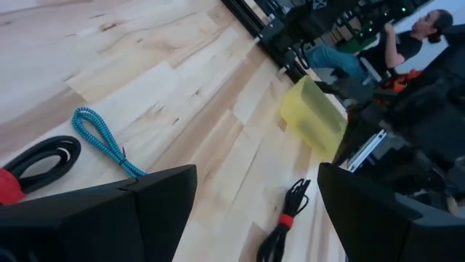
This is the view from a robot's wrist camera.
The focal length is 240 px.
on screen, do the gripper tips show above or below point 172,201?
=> above
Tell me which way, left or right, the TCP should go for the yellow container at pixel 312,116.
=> right
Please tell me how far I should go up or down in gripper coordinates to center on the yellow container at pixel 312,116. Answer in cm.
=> 8.6 down
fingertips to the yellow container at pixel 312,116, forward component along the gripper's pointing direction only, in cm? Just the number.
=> 39.9
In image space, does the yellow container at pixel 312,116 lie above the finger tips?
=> yes
